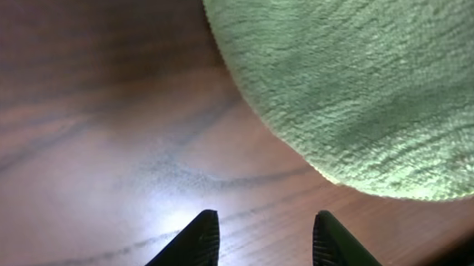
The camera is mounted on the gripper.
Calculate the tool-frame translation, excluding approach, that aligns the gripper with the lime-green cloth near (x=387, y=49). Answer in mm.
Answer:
50 mm right and 47 mm up
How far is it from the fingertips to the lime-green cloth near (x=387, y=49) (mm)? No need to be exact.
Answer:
about 83 mm
